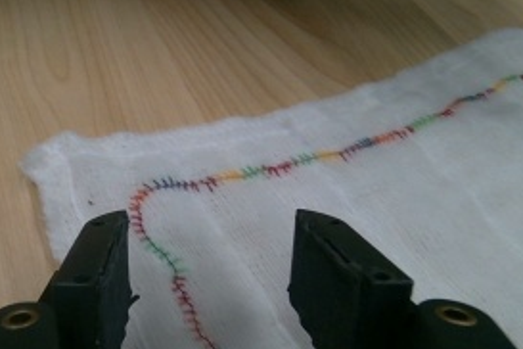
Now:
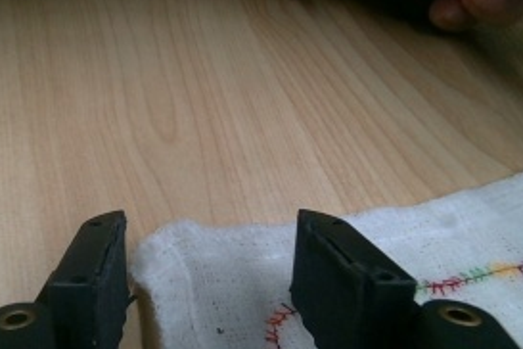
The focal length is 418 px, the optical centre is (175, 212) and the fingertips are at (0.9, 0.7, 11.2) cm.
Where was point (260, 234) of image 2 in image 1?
[132, 140]
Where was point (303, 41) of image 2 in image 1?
[181, 2]
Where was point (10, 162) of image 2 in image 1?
out of view
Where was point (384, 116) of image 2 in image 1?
[246, 54]
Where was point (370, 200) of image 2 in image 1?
[228, 113]
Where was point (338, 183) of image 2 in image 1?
[202, 103]
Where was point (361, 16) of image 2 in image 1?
out of view
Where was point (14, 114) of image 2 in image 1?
out of view
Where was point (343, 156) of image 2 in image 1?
[209, 84]
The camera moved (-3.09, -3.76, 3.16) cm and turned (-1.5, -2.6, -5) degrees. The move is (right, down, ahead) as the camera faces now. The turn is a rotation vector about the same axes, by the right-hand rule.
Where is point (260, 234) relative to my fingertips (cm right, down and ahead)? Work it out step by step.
In image 1: (132, 140)
Lens distortion: small
Without the rotation = (132, 140) rotated by (1.5, 2.6, 5) degrees = (158, 126)
Disparity in y = 126 - 234 = -108 px
Pixels from centre = 126 - 212 = -86 px
Depth = (focal length * move down - pixels from centre * move ahead) / disparity = (418 * (-3.76) - (-86) * 3.16) / (-108) = (-1571.68 - (-271.76)) / (-108) = -1299.92 / (-108) = 12.0 cm
Right of the camera = (x - centre x) * depth / focal length = (260 - 175) * 12.0 / 418 = 2.4 cm
Down from the camera = (y - centre y) * depth / focal length = (234 - 212) * 12.0 / 418 = 0.6 cm
Offset = (right, down, depth) - fingertips = (2.4, 0.6, 12.0) - (0.9, 0.7, 11.2) = (1.5, -0.1, 0.8) cm
Is that point where the fingertips would close? maybe
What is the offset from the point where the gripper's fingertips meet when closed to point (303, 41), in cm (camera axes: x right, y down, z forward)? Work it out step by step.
In image 1: (181, 2)
Lens distortion: small
Without the rotation = (181, 2) rotated by (1.5, 2.6, 5) degrees = (219, -10)
Disparity in x = 219 - 303 = -84 px
Pixels from centre = 219 - 175 = 44 px
Depth = (focal length * move right - pixels from centre * move ahead) / disparity = (418 * (-3.09) - 44 * 3.16) / (-84) = (-1291.62 - 139.04) / (-84) = -1430.66 / (-84) = 17.0 cm
Right of the camera = (x - centre x) * depth / focal length = (303 - 175) * 17.0 / 418 = 5.2 cm
Down from the camera = (y - centre y) * depth / focal length = (41 - 212) * 17.0 / 418 = -7.0 cm
Offset = (right, down, depth) - fingertips = (5.2, -7.0, 17.0) - (0.9, 0.7, 11.2) = (4.3, -7.7, 5.8) cm
Is that point where the fingertips would close? no
